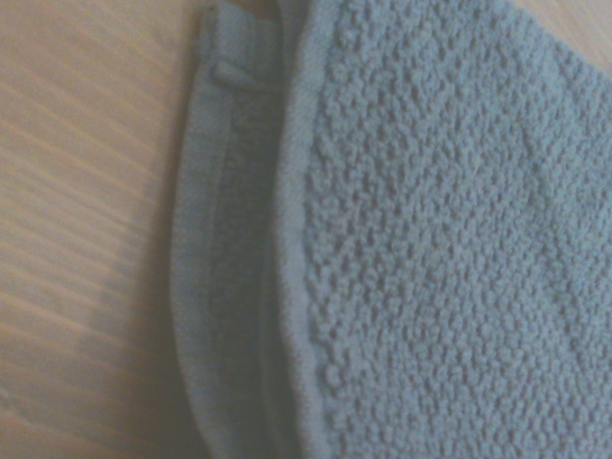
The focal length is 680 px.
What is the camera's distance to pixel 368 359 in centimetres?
13.3

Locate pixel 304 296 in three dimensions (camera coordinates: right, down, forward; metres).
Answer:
(0.000, 0.013, 0.127)

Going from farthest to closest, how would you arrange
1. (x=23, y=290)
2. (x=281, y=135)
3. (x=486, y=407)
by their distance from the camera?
1. (x=486, y=407)
2. (x=281, y=135)
3. (x=23, y=290)

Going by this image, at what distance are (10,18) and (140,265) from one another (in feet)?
0.152

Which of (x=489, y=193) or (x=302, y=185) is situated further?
(x=489, y=193)

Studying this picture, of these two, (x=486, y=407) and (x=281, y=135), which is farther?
(x=486, y=407)

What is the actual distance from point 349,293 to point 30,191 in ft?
0.200

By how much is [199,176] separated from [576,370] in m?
0.117

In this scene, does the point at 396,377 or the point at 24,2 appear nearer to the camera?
the point at 24,2

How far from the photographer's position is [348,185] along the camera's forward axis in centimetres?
13.5

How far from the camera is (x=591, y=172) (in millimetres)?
196

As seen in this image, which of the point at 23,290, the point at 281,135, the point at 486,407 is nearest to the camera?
the point at 23,290

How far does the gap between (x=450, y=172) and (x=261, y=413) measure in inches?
2.72

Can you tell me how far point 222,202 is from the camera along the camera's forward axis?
130mm

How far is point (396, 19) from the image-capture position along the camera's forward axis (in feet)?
0.484

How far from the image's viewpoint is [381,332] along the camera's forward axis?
0.450ft

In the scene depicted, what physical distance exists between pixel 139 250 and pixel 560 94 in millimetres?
127

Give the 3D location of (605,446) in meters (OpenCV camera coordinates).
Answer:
(0.081, 0.059, 0.187)

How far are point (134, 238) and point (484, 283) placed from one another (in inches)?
3.25

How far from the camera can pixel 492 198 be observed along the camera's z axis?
16.6cm

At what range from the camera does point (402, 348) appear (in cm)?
14.1

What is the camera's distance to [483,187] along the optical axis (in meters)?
0.164

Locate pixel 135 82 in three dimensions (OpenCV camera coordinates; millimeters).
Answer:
(-31, -27, 126)
